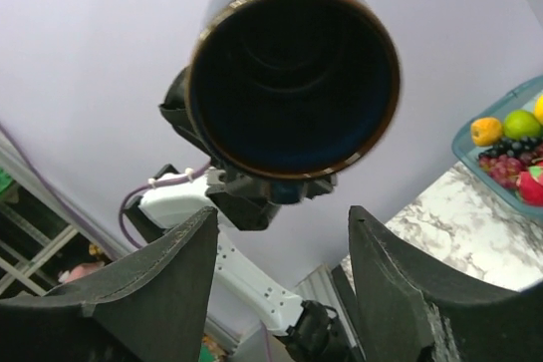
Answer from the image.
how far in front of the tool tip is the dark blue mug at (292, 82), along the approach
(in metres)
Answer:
0.059 m.
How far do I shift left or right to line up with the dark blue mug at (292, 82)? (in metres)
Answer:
Roughly 0.004 m to the right.
